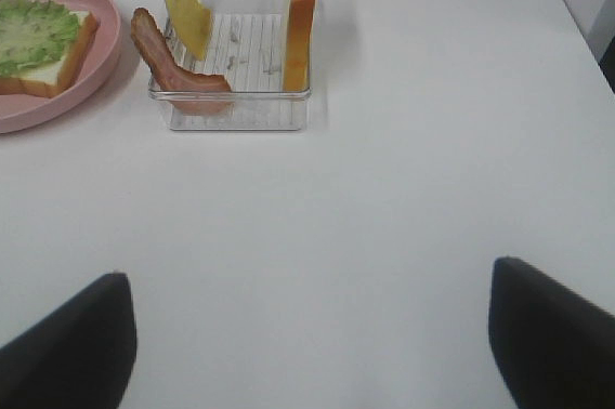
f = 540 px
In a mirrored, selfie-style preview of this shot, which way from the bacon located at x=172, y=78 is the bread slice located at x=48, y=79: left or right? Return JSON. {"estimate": "right"}
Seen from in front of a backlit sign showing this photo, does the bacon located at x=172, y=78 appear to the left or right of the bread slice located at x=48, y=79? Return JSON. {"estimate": "right"}
